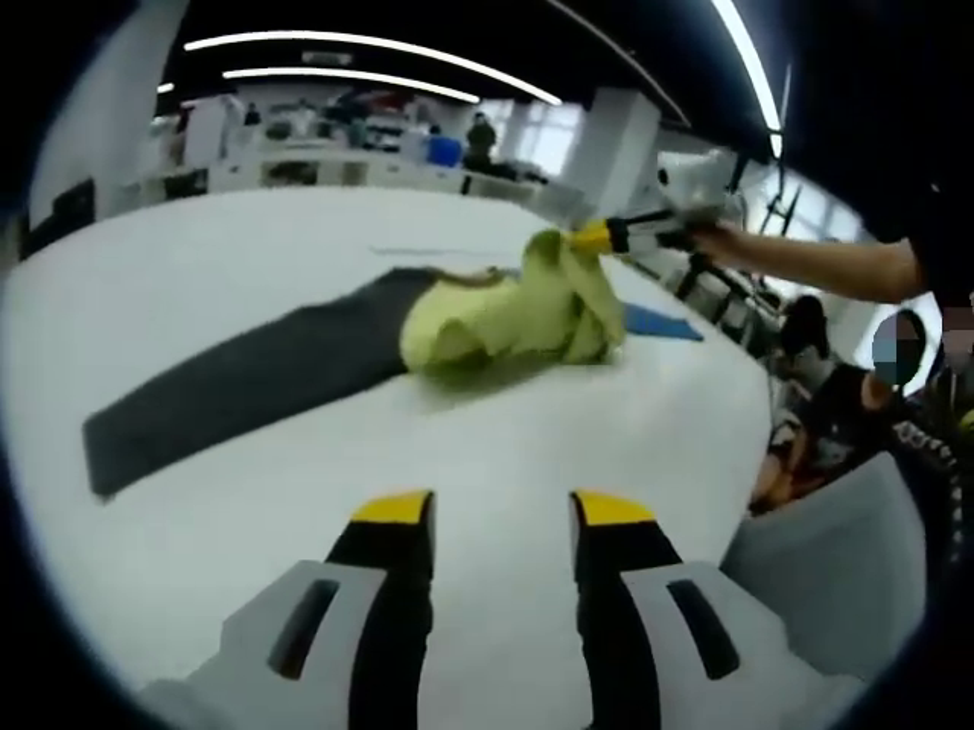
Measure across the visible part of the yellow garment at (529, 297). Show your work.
Physical size ≈ 22.8 cm
Edges: (416, 303), (614, 294)
Size in pixels = sqrt((614 - 416)^2 + (303 - 294)^2) = 198 px
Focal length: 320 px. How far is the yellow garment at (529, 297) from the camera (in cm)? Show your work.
Depth = focal length * physical size / size in pixels = 320 * 22.8 / 198 = 36.8 cm
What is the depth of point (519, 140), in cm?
489.7
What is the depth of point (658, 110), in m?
3.265
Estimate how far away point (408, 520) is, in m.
0.085
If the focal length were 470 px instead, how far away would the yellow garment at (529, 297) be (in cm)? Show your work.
Depth = focal length * physical size / size in pixels = 470 * 22.8 / 198 = 54.1 cm
